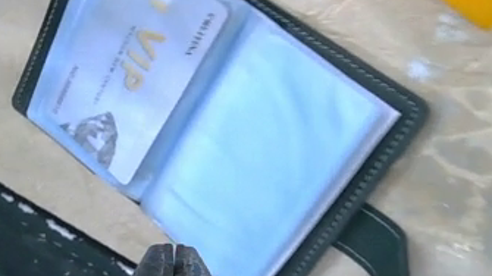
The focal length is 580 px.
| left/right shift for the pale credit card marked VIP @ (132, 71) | Left 18 mm. |
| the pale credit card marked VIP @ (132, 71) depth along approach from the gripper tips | 105 mm. |
